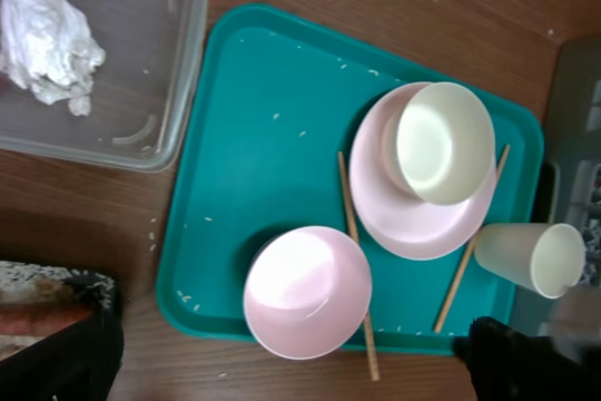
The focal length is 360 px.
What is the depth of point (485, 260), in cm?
41.7
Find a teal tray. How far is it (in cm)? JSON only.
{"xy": [296, 79], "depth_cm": 34.8}
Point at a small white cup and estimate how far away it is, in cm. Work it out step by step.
Position in the image: (531, 254)
Opposite edges: (529, 224), (529, 289)
Size in the image = 289 - 224 = 65 px
True size ≈ 6.7 cm
Distance from the camera = focal length · true size / size in the image = 360 · 6.7 / 65 = 37.1 cm
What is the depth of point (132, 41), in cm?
29.9
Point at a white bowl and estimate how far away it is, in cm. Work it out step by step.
Position in the image: (440, 135)
Opposite edges: (404, 108), (482, 186)
Size in the image = √((482 - 404)² + (186 - 108)²) = 110 px
True size ≈ 11.3 cm
Distance from the camera = focal length · true size / size in the image = 360 · 11.3 / 110 = 37.0 cm
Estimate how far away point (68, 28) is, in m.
0.252
